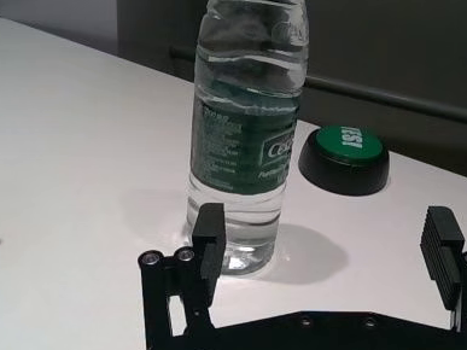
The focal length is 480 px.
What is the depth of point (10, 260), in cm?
30.6
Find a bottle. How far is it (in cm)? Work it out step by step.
Location: (251, 45)
Edges: (195, 78), (301, 89)
Size in pixels = sqrt((301 - 195)**2 + (89 - 78)**2) = 107 px
Actual size ~ 5.9 cm
Depth = focal length * actual size / size in pixels = 480 * 5.9 / 107 = 26.5 cm
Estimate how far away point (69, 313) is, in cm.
27.7
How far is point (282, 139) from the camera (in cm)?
28.2
